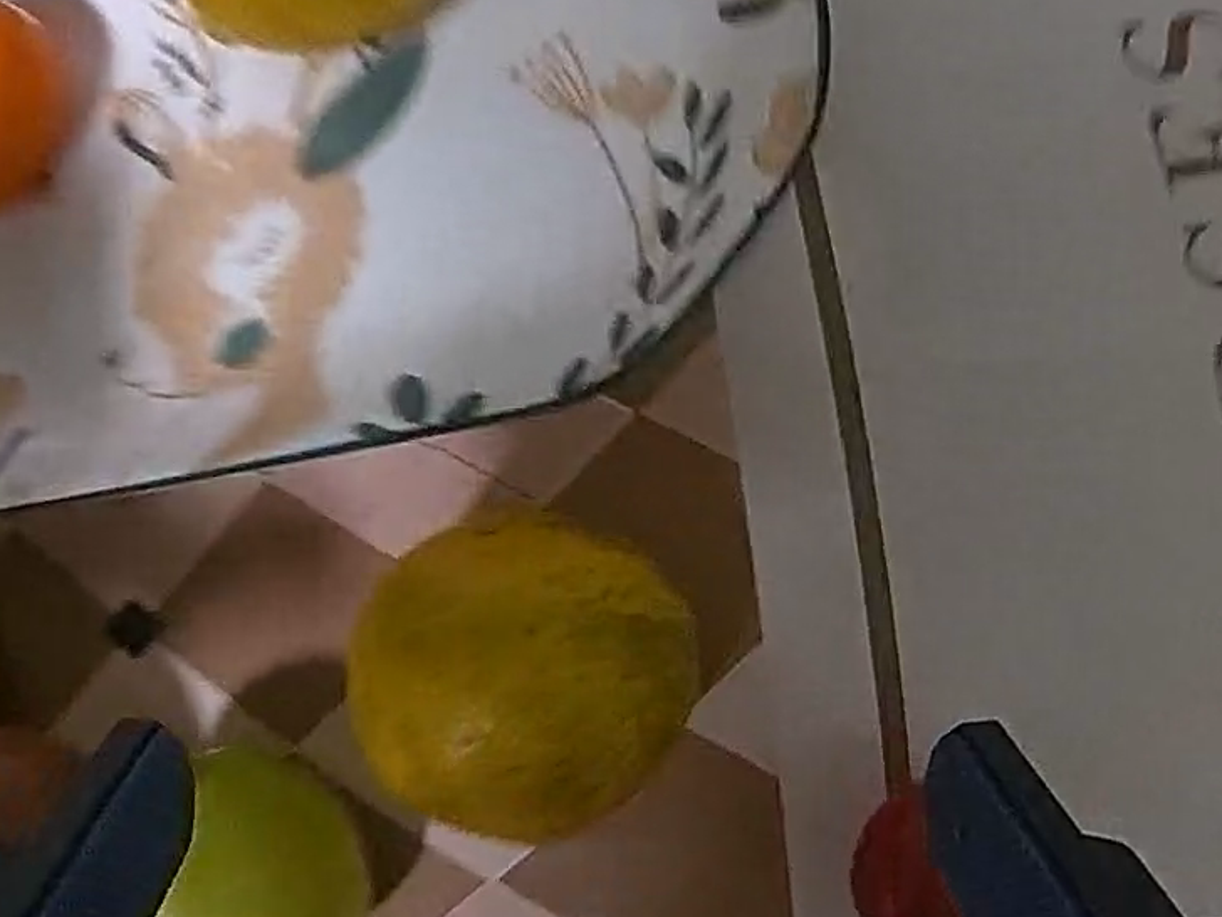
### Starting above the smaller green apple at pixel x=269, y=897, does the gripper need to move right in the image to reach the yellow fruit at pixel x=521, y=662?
Yes

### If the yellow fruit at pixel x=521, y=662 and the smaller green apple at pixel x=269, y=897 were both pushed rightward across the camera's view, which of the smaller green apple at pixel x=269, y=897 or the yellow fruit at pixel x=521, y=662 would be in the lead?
The yellow fruit

